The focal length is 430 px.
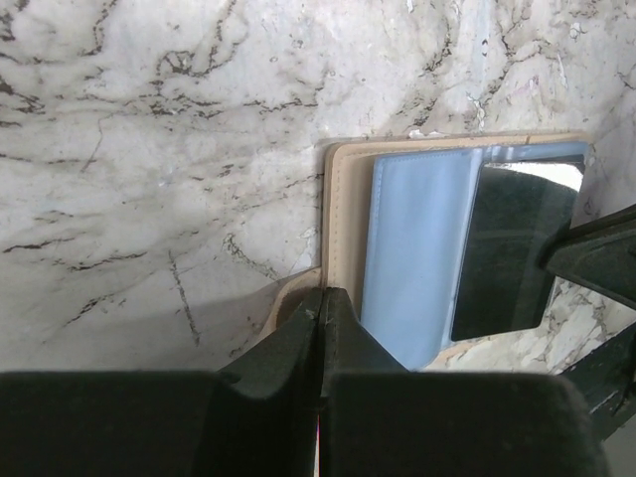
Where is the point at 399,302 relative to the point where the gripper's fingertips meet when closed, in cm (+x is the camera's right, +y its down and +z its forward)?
(3.0, 0.5, 1.8)

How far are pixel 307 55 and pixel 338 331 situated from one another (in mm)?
78

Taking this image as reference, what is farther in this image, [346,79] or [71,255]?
[346,79]

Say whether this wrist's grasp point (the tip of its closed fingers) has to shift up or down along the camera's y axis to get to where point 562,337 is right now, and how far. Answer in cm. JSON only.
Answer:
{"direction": "down", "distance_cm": 4.5}

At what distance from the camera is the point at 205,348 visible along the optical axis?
136 mm

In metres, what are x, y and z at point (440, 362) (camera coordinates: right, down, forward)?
(0.060, 0.061, 0.206)

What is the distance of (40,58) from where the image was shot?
0.094m

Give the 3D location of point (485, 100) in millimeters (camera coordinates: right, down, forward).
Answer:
(67, -55, 168)

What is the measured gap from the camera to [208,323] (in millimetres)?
134

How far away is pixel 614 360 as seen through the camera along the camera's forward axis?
34.2 cm

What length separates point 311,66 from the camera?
0.126 m

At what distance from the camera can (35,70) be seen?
95 millimetres

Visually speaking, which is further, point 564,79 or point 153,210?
point 564,79

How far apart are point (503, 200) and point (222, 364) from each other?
128 millimetres

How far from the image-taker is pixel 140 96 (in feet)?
0.348

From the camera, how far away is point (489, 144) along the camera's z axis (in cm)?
17.0

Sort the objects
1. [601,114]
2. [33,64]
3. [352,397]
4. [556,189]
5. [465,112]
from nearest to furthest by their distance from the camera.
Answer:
1. [352,397]
2. [33,64]
3. [465,112]
4. [556,189]
5. [601,114]

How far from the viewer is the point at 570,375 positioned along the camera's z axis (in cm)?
30.1

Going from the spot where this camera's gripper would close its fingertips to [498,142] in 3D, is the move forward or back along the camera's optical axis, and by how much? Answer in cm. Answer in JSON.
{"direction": "forward", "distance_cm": 2.6}

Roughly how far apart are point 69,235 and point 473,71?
144 millimetres

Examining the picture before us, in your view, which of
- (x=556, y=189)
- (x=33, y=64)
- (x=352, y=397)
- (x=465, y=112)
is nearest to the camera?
(x=352, y=397)

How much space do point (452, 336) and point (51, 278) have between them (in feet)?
0.517

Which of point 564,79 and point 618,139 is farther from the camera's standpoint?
point 618,139

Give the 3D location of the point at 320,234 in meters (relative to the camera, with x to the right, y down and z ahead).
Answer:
(0.001, -0.001, 0.146)

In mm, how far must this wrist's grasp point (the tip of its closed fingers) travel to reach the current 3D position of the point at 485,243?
79

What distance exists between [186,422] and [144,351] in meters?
0.104

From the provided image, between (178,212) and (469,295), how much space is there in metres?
0.130
